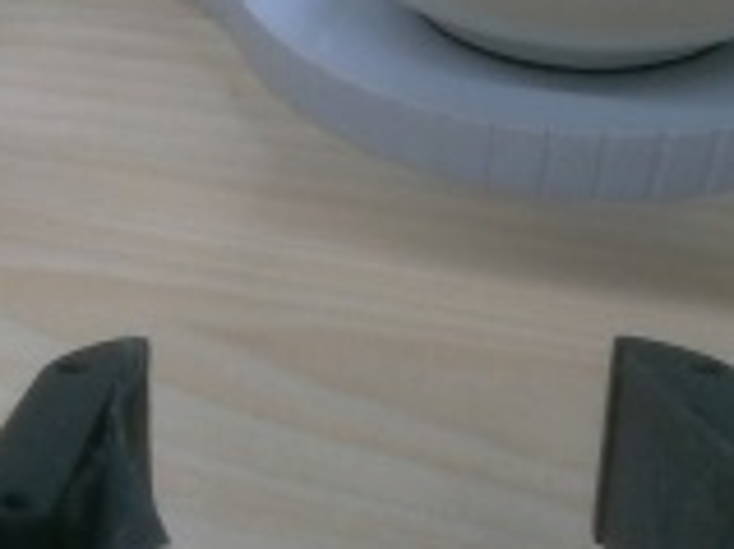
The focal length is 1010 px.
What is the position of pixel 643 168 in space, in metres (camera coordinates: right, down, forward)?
(0.051, -0.019, 0.193)

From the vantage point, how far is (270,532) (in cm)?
14.7

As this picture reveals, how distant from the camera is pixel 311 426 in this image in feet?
0.526

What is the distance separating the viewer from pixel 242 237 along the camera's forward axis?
19.1 cm

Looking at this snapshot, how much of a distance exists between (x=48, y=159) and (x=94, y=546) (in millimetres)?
148

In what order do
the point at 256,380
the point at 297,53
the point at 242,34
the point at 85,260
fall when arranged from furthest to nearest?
the point at 242,34 → the point at 297,53 → the point at 85,260 → the point at 256,380

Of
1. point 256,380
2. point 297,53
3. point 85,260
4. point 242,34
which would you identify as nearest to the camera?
point 256,380

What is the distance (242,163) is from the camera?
20.6 cm

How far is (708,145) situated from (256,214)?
0.279 feet

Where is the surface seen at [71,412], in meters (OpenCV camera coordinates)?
(-0.025, 0.012, 0.083)

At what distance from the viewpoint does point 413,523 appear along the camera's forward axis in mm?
148

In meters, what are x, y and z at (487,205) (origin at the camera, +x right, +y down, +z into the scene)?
(0.022, -0.013, 0.196)

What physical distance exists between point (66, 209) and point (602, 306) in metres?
0.104

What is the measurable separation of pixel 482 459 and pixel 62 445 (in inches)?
3.55

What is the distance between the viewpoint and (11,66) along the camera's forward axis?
0.763 ft

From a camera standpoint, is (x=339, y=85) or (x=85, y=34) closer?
(x=339, y=85)

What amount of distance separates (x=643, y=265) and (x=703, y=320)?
15 mm

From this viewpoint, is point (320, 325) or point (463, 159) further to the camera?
point (463, 159)

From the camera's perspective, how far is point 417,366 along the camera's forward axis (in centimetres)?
16.9

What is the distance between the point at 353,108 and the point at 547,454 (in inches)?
3.27

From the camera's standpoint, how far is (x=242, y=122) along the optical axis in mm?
215

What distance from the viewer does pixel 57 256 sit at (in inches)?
7.41

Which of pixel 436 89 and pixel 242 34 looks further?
pixel 242 34
